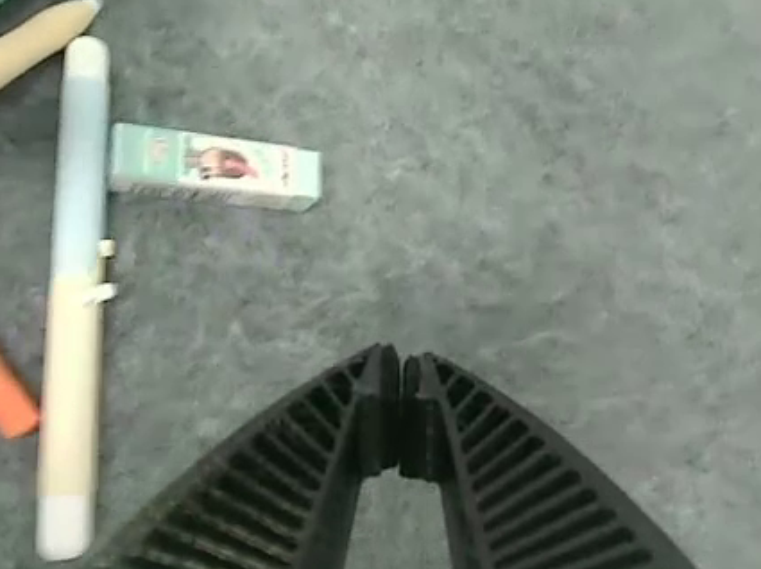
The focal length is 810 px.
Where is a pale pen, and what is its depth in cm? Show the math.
Pixel: (70, 294)
Opposite edges: (64, 559), (97, 38)
Size in the image = √((97 − 64)² + (559 − 38)²) = 522 px
Physical size ≈ 13.8 cm
Depth = focal length × physical size ÷ size in the image = 810 × 13.8 ÷ 522 = 21.4 cm
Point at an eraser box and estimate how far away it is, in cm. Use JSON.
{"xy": [213, 167], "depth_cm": 22.8}
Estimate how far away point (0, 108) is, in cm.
21.9
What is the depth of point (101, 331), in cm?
21.2
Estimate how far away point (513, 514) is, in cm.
9.5
